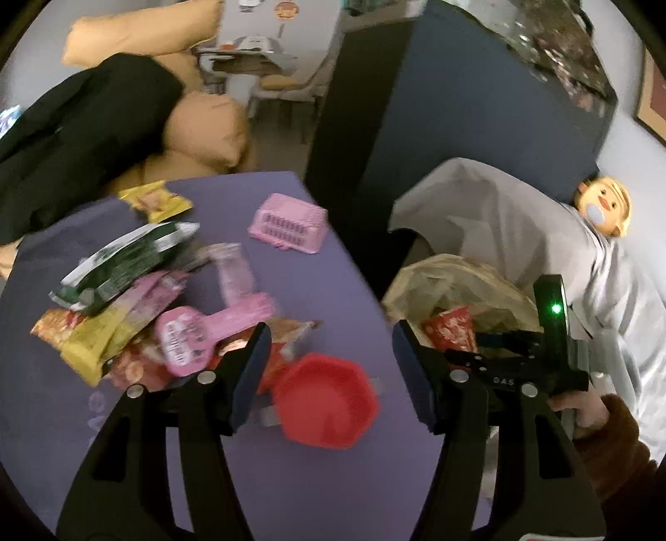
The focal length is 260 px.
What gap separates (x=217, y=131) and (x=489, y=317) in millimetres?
568

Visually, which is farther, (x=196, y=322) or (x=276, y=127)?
(x=276, y=127)

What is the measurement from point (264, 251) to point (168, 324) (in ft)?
0.47

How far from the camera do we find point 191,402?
0.196ft

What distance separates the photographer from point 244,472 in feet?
0.41

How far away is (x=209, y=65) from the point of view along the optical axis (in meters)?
1.91

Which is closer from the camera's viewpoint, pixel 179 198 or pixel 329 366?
pixel 329 366

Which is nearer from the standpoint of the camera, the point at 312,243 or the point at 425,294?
the point at 312,243

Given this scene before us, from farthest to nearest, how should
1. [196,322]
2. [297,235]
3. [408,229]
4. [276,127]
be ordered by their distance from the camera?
[276,127]
[408,229]
[297,235]
[196,322]

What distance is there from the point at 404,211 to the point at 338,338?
349 mm

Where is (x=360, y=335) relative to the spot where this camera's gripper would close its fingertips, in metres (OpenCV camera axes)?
(0.028, 0.029, 0.098)

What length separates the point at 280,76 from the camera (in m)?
1.73

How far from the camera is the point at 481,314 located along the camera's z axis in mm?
319

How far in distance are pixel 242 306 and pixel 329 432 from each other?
0.11 m

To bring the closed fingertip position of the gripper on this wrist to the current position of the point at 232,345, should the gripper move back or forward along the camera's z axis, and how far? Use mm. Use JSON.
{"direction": "forward", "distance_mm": 38}

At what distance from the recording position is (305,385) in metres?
0.17

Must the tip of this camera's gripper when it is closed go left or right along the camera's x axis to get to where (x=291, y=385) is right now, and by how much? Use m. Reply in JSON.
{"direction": "left", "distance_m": 0.026}

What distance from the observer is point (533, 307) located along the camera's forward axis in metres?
0.28

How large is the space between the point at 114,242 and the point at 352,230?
16.66 inches

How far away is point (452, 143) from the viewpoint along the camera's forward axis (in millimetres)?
405

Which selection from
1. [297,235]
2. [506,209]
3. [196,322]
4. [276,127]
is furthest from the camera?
[276,127]

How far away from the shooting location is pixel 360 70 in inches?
17.12

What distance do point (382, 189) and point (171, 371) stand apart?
438 millimetres

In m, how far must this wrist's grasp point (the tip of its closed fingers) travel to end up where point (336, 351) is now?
0.09

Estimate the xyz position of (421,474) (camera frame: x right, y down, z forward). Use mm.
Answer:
(72, 164, 141)

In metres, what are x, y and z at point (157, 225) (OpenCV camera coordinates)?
(-0.195, -0.046, 0.239)

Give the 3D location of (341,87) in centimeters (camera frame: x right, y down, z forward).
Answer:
(3.0, -46.8, 55.2)
